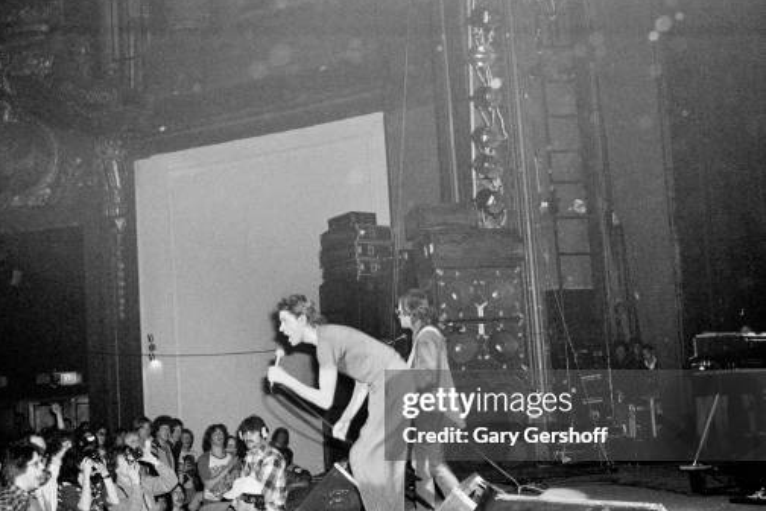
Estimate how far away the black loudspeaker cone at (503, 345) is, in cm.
636.3
